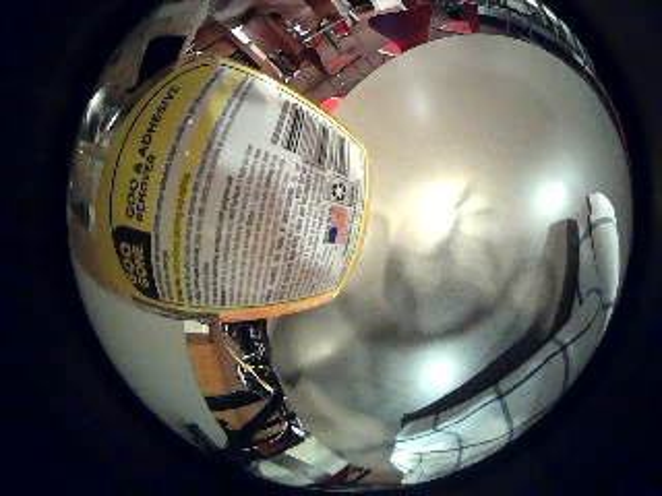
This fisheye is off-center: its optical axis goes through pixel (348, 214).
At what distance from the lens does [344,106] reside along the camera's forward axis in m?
0.245

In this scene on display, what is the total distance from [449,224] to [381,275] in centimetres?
7.2

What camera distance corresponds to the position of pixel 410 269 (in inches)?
4.60

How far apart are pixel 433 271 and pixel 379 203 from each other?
0.078 m

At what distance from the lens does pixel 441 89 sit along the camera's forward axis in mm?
162

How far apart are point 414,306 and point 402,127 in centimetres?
19.0

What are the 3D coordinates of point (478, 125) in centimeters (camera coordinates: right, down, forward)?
(14.0, -9.4, 12.4)

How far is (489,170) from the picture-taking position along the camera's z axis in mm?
109

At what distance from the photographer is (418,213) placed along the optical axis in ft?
0.423

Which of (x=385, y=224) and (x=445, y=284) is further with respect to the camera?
(x=385, y=224)

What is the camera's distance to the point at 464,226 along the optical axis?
10.8cm

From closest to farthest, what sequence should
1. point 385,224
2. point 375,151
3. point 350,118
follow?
point 385,224, point 375,151, point 350,118

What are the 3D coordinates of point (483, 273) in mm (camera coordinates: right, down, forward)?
(99, 49, 89)

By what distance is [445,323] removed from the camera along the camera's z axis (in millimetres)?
89

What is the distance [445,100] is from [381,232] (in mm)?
190

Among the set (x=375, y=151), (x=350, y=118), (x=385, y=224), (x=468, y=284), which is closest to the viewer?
(x=468, y=284)

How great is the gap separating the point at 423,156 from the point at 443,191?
0.044 meters

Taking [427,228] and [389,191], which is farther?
[389,191]

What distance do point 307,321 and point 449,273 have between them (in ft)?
0.489

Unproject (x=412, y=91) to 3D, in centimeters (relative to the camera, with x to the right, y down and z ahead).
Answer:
(9.0, -17.5, 18.4)

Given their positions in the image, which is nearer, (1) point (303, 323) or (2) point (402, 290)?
(2) point (402, 290)

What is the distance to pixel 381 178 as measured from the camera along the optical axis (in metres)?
0.158

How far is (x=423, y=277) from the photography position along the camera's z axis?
0.110 m
